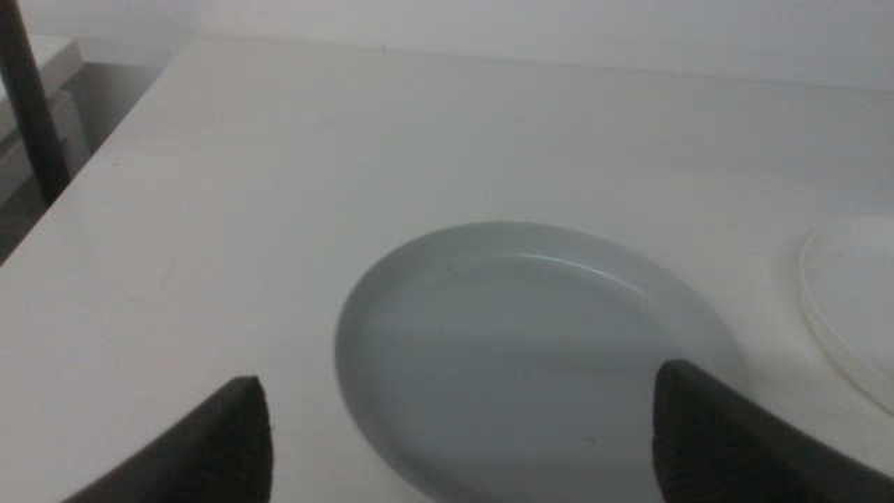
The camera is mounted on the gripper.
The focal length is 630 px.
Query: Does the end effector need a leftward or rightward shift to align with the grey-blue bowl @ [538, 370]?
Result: right
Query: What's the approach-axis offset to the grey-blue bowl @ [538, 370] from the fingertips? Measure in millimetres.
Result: approximately 149 mm
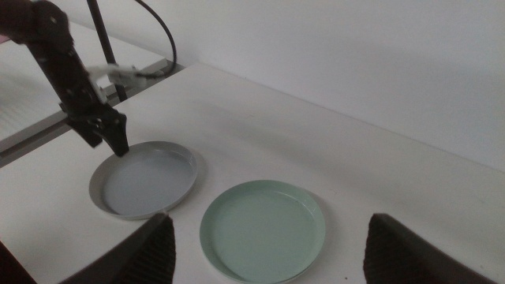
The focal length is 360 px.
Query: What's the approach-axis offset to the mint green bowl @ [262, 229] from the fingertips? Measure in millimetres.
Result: approximately 361 mm
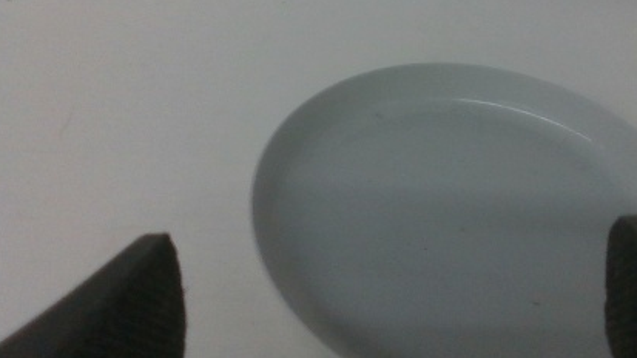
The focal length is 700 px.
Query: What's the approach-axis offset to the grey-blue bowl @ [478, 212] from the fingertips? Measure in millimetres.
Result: approximately 157 mm
